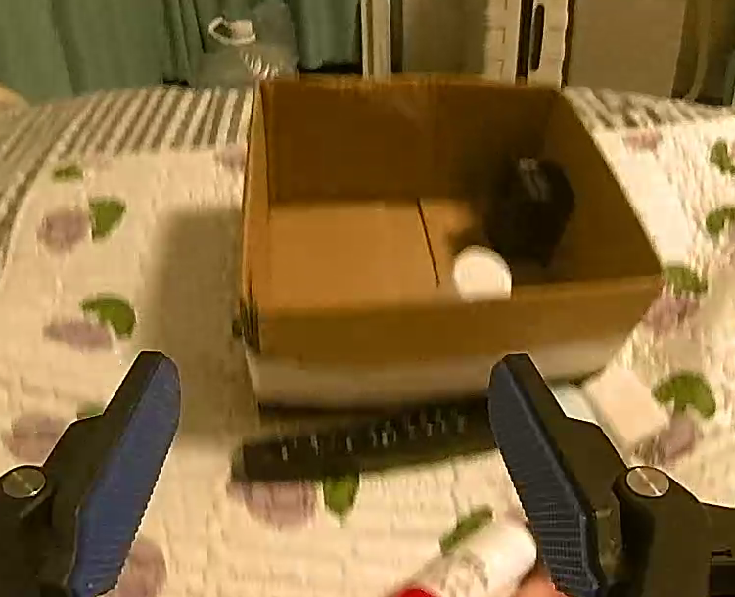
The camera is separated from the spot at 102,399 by 32.3 cm.
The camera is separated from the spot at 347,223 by 44.0 cm.
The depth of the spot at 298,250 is 42.2 cm.
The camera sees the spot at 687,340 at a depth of 36.6 cm.
